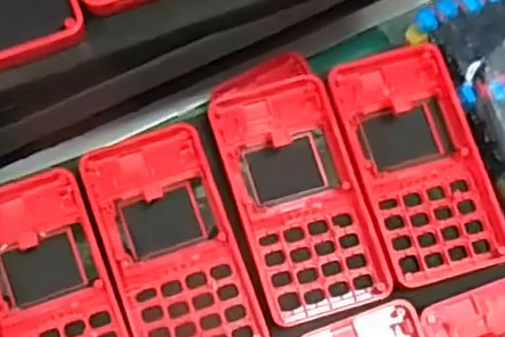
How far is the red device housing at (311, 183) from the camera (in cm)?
36.6
